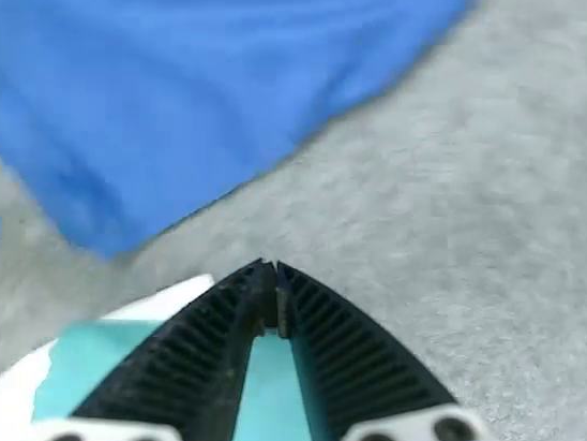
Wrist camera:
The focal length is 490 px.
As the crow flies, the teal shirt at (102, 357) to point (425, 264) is 16.6 centimeters.
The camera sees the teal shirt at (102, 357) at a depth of 23.6 centimeters.
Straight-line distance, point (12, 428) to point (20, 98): 16.9 centimeters.
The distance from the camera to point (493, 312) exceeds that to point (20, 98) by 6.6 centimeters.
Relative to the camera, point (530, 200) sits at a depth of 24.0 centimeters.
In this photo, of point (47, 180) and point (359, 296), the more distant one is point (359, 296).
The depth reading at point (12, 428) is 25.6 centimeters.
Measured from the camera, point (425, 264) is 25.4 centimeters away.
